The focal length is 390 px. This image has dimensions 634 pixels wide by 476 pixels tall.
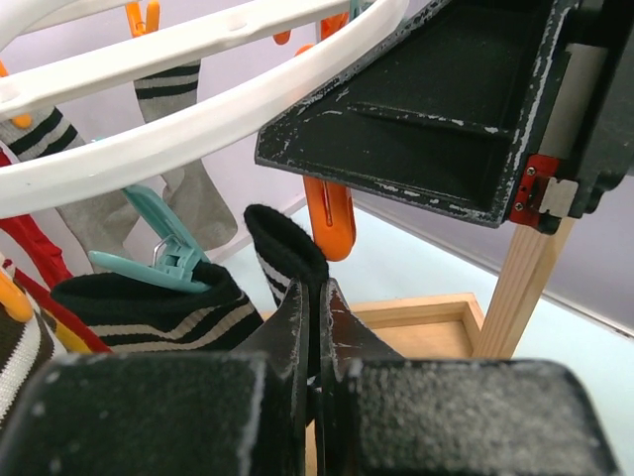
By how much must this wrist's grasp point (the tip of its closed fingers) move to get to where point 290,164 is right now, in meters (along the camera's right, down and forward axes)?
(-0.008, -0.043, -0.022)

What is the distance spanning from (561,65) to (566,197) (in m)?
0.034

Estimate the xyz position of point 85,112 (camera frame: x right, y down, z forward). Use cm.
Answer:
(-30.5, -16.7, 49.8)

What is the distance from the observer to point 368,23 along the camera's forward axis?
0.429ft

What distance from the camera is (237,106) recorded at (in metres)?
0.121

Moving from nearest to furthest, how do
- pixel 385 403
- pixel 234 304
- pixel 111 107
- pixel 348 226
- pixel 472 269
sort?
pixel 385 403
pixel 348 226
pixel 234 304
pixel 111 107
pixel 472 269

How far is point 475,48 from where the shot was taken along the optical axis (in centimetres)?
11.0

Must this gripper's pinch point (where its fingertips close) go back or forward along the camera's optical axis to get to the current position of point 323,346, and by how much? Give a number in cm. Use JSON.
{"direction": "back", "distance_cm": 6.5}

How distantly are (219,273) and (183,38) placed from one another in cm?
9.7

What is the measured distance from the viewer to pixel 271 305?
64.5cm

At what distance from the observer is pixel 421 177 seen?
0.374ft

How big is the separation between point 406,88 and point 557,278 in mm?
649

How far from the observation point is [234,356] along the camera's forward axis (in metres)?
0.035

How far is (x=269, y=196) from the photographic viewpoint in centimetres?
80.4

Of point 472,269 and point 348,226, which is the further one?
point 472,269

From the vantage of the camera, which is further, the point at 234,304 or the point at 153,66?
the point at 234,304

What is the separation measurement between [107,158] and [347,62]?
8.2 centimetres

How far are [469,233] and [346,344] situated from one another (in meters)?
0.681

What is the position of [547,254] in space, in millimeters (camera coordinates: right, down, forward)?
(192, 11, 325)

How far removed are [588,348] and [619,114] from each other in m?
0.580

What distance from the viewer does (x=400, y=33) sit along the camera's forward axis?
0.375 ft

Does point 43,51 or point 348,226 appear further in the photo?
point 43,51

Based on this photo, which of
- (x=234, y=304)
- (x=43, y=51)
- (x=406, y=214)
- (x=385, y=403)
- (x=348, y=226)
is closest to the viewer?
(x=385, y=403)

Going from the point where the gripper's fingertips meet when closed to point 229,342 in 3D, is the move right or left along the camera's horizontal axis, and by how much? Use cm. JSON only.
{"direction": "left", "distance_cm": 4.3}

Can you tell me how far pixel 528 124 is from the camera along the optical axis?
9.9cm

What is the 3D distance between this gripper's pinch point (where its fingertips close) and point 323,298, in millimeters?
30

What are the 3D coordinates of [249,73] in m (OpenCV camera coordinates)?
(-0.120, -0.282, 0.650)
